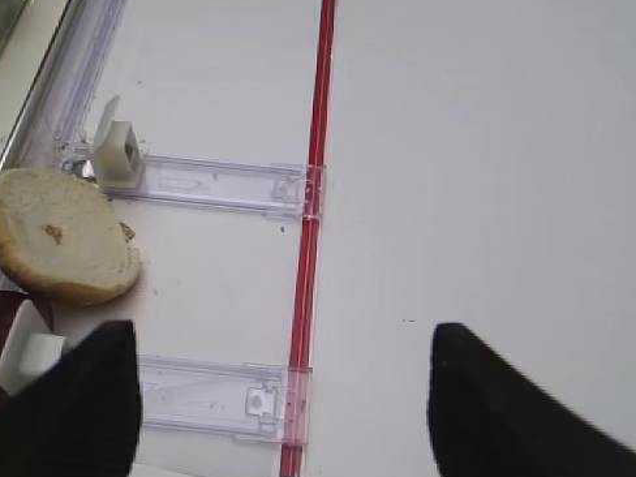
How far away does the surface at 540,304 sit from the point where this was shot (cm)? Digits only. 37.7
How far away does the surface at 607,94 sit from the point where this was shot (cm)? Digits only. 46.8
How far away does the surface at 334,130 sit from the point where this was shot (cm)? Digits only. 43.0
How far away does the surface at 29,235 sit from the point where this was shot (cm)? Digits only. 32.0
How far away does the surface at 527,390 sit from the point where this was shot (cm)? Digits only. 9.5
How far away does the surface at 597,254 sit from the point where this was shot (cm)? Digits only. 39.8
Estimate the distance from the camera to the surface at 456,235. I need it in cm. Digits only. 39.6
Please compute the straight-line distance between the surface at 597,254 and the surface at 456,235. I need it in cm. Digits only. 8.4
